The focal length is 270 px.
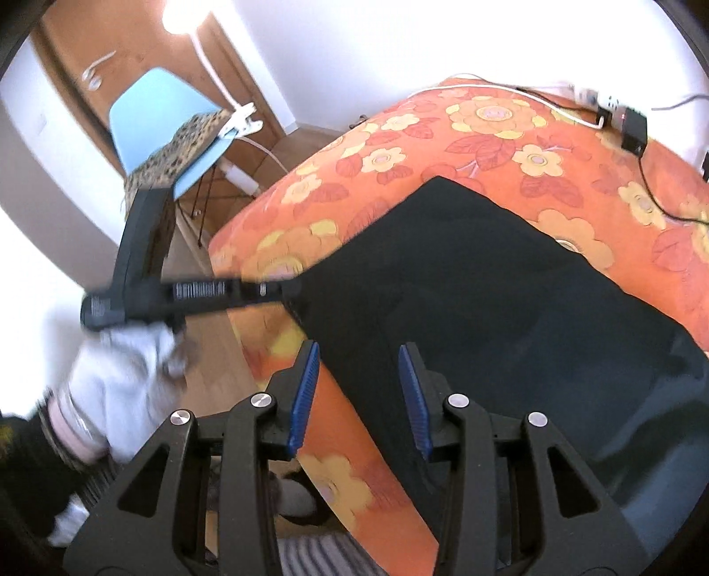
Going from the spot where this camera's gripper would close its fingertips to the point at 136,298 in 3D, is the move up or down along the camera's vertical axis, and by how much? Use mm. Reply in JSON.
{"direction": "up", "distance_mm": 26}

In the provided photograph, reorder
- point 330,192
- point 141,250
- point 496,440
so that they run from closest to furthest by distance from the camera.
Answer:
point 496,440 < point 141,250 < point 330,192

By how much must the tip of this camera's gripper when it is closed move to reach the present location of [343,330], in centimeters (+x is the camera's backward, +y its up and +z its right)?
(-7.8, -0.2, -1.1)

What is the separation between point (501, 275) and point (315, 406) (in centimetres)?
16.8

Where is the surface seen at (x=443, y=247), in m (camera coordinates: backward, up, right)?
(-0.215, 0.027, 0.071)

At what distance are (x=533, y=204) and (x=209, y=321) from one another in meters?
0.920

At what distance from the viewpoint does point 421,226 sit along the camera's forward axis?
0.773 ft

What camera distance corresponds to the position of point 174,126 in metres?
0.659

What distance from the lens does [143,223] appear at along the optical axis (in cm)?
14.1

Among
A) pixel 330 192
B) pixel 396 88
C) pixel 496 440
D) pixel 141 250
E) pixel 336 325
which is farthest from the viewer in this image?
pixel 396 88

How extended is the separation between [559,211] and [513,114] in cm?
22.5

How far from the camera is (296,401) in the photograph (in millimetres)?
78

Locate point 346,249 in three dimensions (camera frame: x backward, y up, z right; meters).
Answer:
(-0.257, 0.030, -0.009)

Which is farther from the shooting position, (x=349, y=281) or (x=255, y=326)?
(x=255, y=326)

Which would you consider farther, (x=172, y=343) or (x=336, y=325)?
(x=336, y=325)

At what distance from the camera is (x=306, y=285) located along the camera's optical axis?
248 millimetres

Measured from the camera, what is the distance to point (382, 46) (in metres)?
0.554

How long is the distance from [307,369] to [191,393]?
830 millimetres

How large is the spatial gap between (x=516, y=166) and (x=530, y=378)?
23.1cm

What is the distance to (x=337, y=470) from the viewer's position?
15.4 cm

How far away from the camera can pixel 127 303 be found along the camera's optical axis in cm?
12.3

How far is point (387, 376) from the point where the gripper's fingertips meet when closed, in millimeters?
57

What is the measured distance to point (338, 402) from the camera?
183mm

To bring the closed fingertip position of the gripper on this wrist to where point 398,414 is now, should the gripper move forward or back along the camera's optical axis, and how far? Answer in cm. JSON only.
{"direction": "forward", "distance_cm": 3.0}

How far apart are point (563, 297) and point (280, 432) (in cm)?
18.7

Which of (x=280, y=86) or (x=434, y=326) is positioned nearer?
(x=434, y=326)

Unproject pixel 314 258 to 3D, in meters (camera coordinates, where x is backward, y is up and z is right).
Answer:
(-0.276, 0.023, -0.042)
